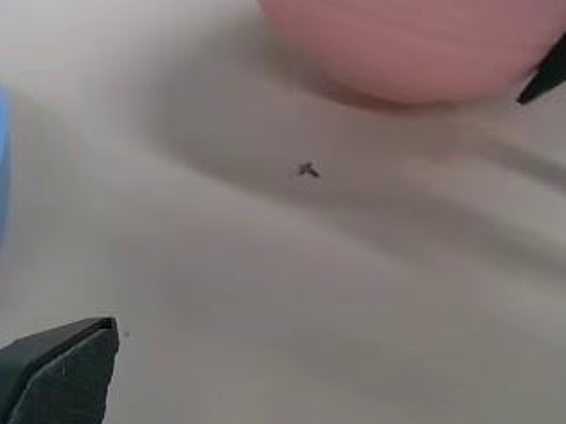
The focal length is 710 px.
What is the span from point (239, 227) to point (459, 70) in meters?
0.089

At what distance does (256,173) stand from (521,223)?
98mm

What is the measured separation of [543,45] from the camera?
0.771 ft

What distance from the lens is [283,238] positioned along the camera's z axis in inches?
9.50

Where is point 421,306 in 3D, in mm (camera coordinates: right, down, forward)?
(44, 30, 223)

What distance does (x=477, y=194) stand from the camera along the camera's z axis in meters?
0.264

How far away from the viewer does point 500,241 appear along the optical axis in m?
0.248

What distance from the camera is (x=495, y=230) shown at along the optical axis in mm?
251

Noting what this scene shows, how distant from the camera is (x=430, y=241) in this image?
245 mm

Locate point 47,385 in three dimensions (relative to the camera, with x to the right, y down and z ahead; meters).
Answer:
(-0.025, 0.019, 0.076)

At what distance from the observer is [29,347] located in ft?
0.274

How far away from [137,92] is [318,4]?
9.7 cm

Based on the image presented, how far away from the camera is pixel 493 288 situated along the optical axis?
0.231 metres

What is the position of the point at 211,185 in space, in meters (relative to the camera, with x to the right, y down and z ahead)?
(-0.026, -0.009, 0.259)

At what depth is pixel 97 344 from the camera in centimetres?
9.5

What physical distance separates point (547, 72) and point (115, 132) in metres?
0.158
